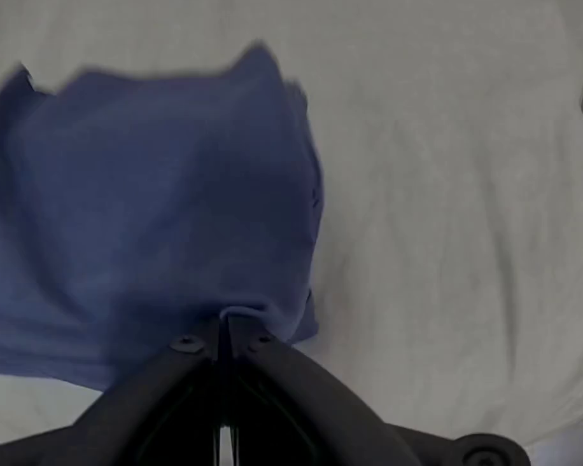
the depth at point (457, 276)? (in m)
Roughly 0.193 m.
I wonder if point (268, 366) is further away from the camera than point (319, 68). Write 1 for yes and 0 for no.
0
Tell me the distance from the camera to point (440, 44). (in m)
Roughly 0.273 m.
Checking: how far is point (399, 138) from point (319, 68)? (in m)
Roughly 0.076 m.
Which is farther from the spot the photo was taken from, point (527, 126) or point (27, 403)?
Point (527, 126).
